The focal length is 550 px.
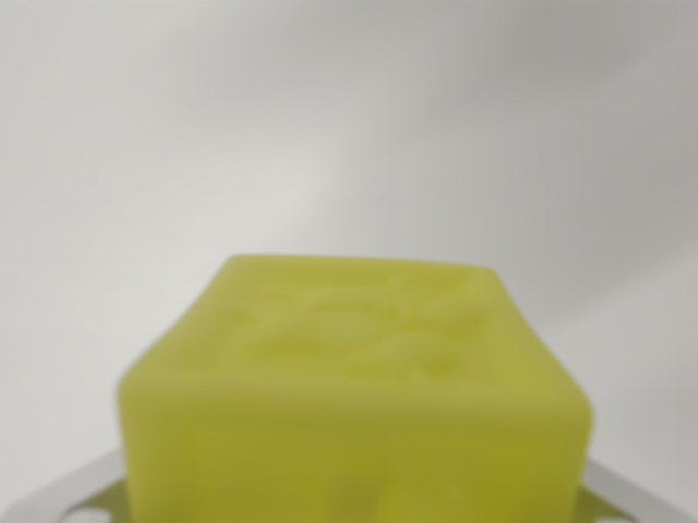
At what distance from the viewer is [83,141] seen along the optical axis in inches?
11.06

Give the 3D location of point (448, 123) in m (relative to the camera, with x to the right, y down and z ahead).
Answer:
(0.046, -0.070, 0.276)

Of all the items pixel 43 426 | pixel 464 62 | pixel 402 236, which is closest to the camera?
pixel 464 62

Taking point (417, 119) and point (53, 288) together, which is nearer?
point (417, 119)

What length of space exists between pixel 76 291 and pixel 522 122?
253mm

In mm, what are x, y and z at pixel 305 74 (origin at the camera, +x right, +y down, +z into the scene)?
(-25, -92, 270)

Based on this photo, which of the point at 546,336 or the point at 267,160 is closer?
the point at 267,160

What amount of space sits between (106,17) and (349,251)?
0.532 ft

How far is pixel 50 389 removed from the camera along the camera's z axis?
1.062 ft

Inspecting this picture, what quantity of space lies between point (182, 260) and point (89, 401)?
0.106 m

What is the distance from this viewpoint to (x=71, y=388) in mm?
323

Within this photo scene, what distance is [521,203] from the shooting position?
0.945 feet

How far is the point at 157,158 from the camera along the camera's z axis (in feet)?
0.928

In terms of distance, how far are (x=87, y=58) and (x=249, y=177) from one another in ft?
0.308

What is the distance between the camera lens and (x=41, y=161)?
0.932 feet

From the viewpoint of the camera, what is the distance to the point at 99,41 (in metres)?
0.267

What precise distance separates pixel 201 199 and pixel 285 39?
91mm

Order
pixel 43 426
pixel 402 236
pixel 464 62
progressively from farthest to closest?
pixel 43 426, pixel 402 236, pixel 464 62

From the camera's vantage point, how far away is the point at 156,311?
30.8cm

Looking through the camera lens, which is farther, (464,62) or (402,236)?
(402,236)

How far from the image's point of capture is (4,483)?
1.128ft

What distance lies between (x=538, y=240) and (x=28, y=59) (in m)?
0.271

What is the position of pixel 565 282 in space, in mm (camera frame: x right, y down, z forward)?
(113, 11, 301)
